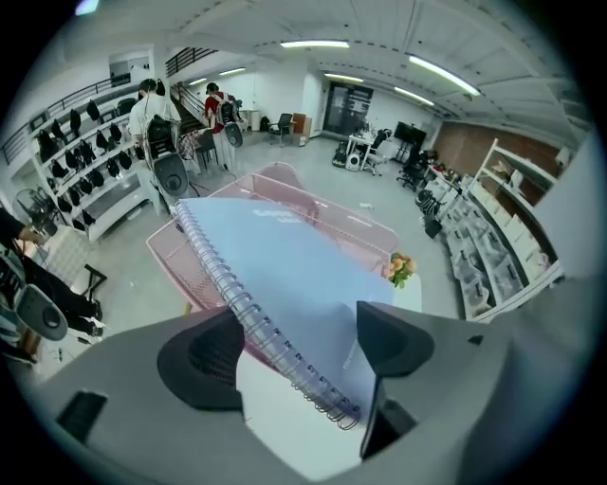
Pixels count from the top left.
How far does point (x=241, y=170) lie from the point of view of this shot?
261.3 cm.

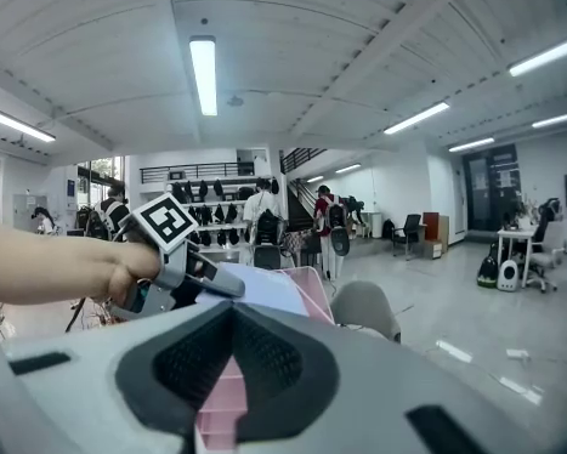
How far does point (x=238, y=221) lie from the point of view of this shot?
298.8 cm.

